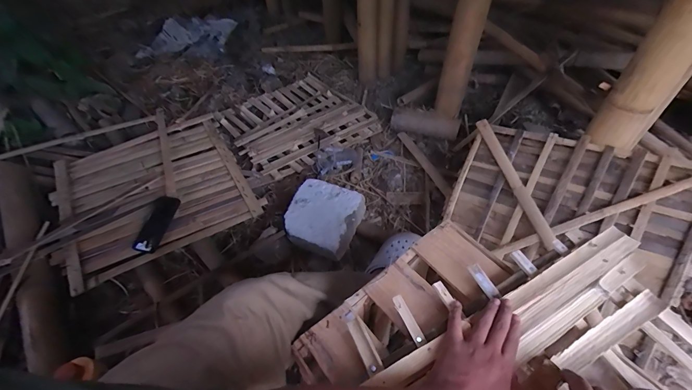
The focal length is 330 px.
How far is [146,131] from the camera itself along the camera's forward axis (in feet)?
3.773

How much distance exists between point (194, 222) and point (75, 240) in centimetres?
27.6

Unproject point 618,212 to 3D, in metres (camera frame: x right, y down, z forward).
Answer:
(0.616, 0.039, 0.738)

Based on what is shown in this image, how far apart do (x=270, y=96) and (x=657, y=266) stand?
4.479ft

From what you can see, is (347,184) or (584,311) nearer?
(584,311)

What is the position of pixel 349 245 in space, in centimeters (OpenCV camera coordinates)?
(1.0, 14.8, 95.4)

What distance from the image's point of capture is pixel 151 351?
1.336 feet

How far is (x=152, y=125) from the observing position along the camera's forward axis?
115.5 cm

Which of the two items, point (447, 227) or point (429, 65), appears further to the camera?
point (429, 65)

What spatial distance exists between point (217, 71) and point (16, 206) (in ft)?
3.056

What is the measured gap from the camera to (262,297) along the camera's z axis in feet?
1.453

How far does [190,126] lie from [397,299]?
963 mm

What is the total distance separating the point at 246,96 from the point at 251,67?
347 millimetres

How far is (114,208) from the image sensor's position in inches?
34.55

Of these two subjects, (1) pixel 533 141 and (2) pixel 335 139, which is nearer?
(1) pixel 533 141

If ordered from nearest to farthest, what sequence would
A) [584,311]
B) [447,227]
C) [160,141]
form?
[584,311], [447,227], [160,141]

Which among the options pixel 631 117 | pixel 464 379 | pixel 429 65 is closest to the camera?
pixel 464 379

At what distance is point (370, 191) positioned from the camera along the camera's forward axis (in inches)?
44.23

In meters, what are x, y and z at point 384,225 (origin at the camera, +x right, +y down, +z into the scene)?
(0.125, 0.098, 1.051)

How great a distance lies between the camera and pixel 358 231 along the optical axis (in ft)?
3.203

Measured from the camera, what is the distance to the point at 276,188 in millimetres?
1092

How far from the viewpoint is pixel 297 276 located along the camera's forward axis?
22.52 inches

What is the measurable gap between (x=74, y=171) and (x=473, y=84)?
154.1 cm
